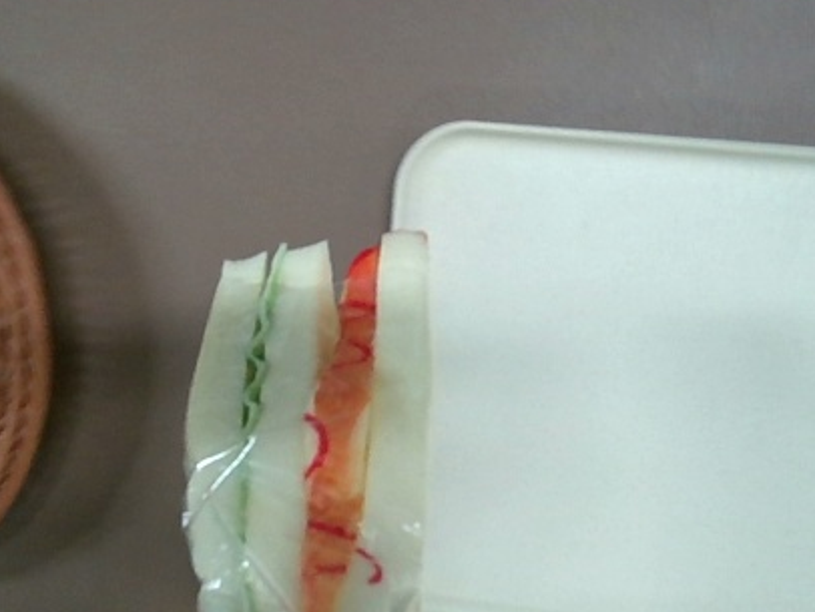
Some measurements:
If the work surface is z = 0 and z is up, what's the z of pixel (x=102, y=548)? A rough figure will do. 0 cm
